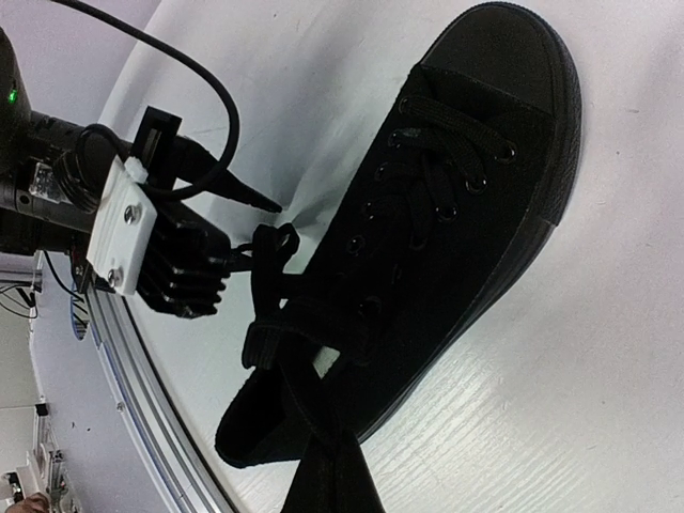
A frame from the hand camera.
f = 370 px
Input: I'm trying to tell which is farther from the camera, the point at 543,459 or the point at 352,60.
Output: That's the point at 352,60.
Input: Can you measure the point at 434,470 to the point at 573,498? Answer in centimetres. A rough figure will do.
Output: Somewhere around 8cm.
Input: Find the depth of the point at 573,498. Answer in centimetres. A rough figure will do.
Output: The point at 573,498 sits about 12cm away.
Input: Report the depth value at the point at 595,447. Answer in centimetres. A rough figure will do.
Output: Roughly 12cm.
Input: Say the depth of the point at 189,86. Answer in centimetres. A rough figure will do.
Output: Looks like 34cm.
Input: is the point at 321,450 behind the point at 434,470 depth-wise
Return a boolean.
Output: False
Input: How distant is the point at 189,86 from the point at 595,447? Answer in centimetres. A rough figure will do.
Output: Somewhere around 43cm.
